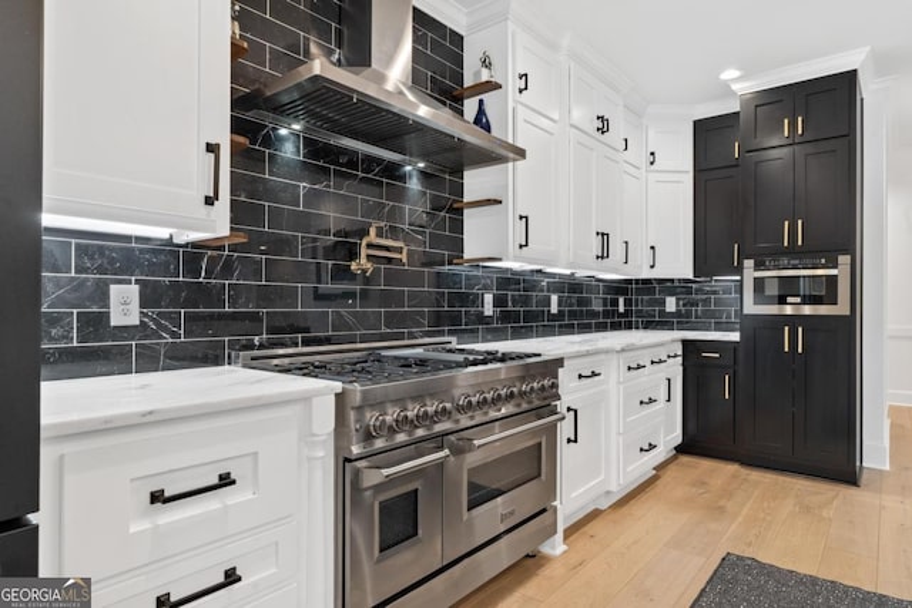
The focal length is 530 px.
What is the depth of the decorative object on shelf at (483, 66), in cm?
278.7
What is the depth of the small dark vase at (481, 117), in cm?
274.4
